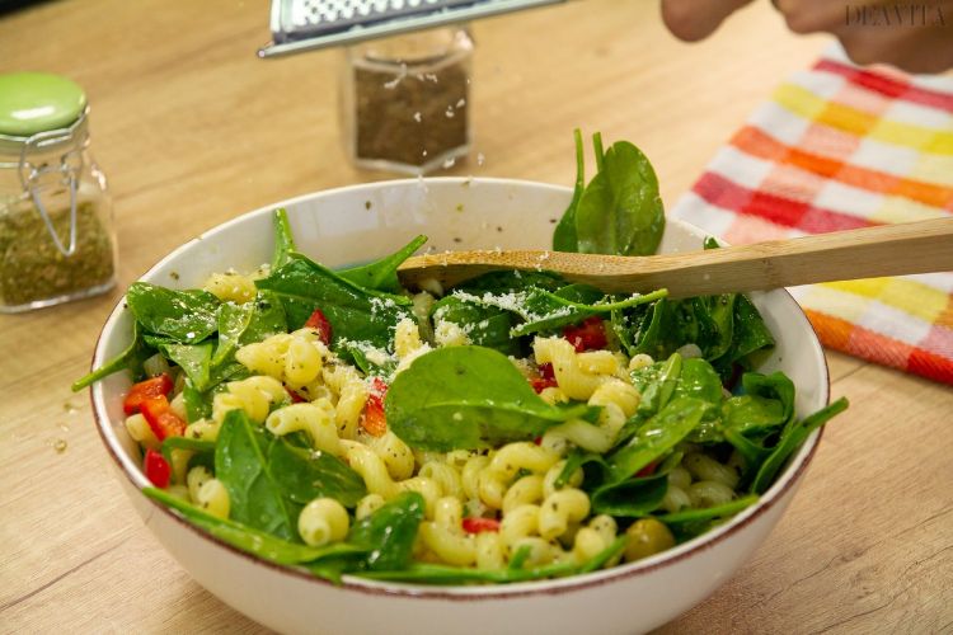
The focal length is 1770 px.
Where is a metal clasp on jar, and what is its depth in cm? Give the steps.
Pixel: (61, 169)
Edge pixels: (56, 248), (57, 130)
Span in pixels = √((57 - 56)² + (248 - 130)²) = 118 px
Physical span ≈ 5.1 cm
Distance = focal length · physical span / span in pixels = 1770 · 5.1 / 118 = 76.5 cm
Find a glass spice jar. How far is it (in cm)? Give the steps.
Pixel: (408, 100)
Edge pixels: (376, 169), (442, 28)
Span in pixels = √((442 - 376)² + (169 - 28)²) = 156 px
Physical span ≈ 7.6 cm
Distance = focal length · physical span / span in pixels = 1770 · 7.6 / 156 = 86.2 cm
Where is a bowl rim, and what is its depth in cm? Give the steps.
Pixel: (419, 588)
Edge pixels: (94, 385), (770, 507)
Span in pixels = √((770 - 94)² + (507 - 385)²) = 687 px
Physical span ≈ 20.4 cm
Distance = focal length · physical span / span in pixels = 1770 · 20.4 / 687 = 52.6 cm
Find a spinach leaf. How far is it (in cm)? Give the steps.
Pixel: (252, 536)
Edge pixels: (142, 490), (366, 551)
Span in pixels = √((366 - 142)² + (551 - 490)²) = 232 px
Physical span ≈ 7.0 cm
Distance = focal length · physical span / span in pixels = 1770 · 7.0 / 232 = 53.4 cm
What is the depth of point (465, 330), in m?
0.651
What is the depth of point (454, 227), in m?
0.718
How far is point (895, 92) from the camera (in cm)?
92.6
